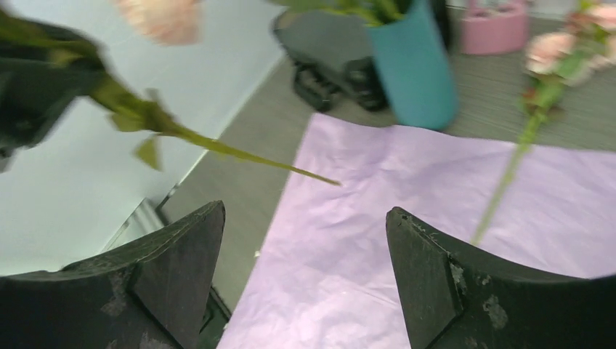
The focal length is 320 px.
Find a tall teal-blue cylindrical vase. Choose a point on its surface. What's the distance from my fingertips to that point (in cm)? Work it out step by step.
Where the fingertips would meet: pixel (303, 211), depth ≈ 14.9 cm
Tall teal-blue cylindrical vase: pixel (411, 62), depth ≈ 40.6 cm
Forward = object depth - fingertip depth = 40.6 - 14.9 = 25.7 cm
Right of the fingertips ≈ 13.5 cm
Down from the fingertips ≈ -16.5 cm
Distance = sqrt(forward^2 + right^2 + down^2) = sqrt(25.7^2 + 13.5^2 + (-16.5)^2) = 33.4 cm
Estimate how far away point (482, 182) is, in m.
0.44
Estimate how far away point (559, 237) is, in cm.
36.8
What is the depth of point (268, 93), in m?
0.77
